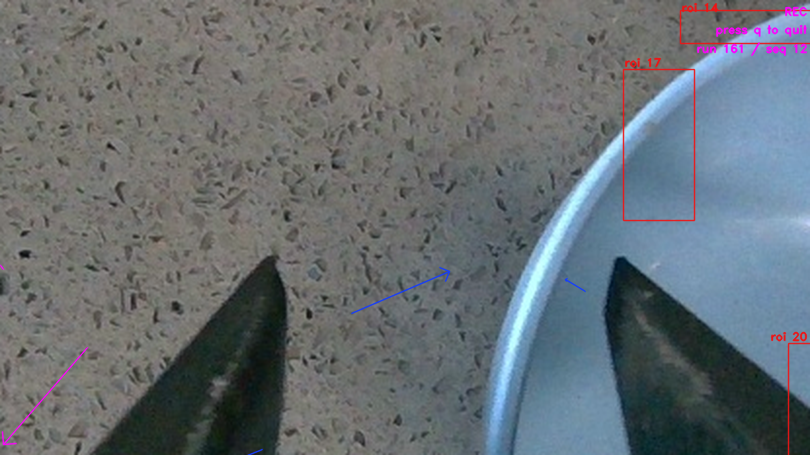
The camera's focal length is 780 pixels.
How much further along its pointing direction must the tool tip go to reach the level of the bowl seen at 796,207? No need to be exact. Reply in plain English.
Ignoring sideways offset, the bowl seen at 796,207 is ahead of the fingertips along the tool axis by 34 mm.

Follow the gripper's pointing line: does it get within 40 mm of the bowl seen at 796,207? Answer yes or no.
no

